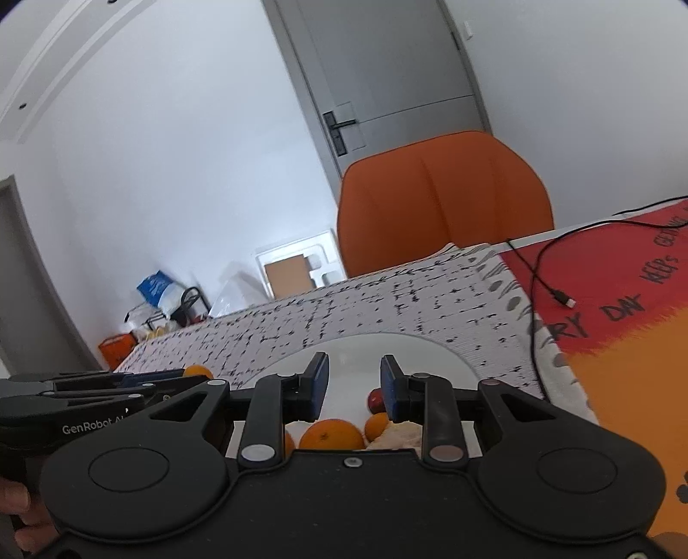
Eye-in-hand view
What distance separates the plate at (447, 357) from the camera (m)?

Somewhere near 0.21m.

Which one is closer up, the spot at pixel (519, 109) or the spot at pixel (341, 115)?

The spot at pixel (519, 109) is closest.

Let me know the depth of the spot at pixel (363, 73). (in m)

Its depth is about 1.32m.

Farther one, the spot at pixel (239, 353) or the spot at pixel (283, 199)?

The farther one is the spot at pixel (283, 199).

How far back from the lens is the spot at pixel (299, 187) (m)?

The depth is 1.59m.

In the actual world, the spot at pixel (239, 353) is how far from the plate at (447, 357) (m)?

roughly 0.27m

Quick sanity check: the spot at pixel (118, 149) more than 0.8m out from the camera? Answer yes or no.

yes

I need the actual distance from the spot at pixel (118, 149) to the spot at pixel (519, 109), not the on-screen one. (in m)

About 2.21m.

